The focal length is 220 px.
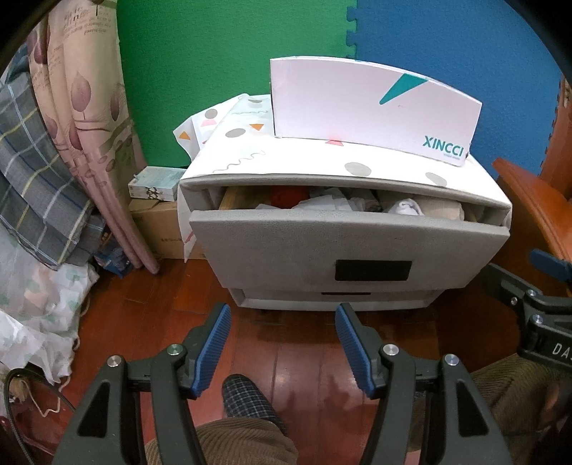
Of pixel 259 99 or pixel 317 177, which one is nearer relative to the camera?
pixel 317 177

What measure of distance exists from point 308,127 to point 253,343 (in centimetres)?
49.9

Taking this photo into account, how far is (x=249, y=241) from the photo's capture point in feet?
0.763

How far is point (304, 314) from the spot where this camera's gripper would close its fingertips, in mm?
465

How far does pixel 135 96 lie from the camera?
1.415 feet

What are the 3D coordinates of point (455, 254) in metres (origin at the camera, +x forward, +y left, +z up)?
(0.221, -0.225, -0.011)

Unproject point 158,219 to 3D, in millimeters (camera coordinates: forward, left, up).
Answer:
(554, 360, 79)

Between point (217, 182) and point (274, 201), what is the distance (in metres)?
0.103

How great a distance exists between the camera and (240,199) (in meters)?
0.308

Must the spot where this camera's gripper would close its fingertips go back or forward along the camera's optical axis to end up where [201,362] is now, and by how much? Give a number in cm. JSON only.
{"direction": "back", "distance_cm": 6.1}

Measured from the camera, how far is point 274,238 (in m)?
0.226

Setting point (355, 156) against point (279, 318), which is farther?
point (279, 318)

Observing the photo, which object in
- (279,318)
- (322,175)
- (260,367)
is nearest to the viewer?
(322,175)

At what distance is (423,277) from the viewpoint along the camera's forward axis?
0.261 m

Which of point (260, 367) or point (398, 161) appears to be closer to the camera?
point (398, 161)

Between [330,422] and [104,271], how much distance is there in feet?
3.142

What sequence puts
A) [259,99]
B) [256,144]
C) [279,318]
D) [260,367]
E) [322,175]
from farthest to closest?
[279,318]
[260,367]
[259,99]
[256,144]
[322,175]

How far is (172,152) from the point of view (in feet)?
1.961

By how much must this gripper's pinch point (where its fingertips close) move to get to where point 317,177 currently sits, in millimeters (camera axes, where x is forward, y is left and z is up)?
(80, -34, 104)

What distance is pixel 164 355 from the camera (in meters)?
0.068

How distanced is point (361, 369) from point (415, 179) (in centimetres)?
21.6

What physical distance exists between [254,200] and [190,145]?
28.6 cm

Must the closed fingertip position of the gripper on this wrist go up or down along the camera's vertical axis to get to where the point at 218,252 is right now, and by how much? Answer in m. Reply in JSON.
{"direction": "up", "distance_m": 0.027}

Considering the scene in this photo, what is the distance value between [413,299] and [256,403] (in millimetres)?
412

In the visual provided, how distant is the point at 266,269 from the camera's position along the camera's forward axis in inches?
10.69

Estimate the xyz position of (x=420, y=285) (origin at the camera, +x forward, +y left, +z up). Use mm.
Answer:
(278, -205, -58)

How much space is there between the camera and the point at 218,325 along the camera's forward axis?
0.095m
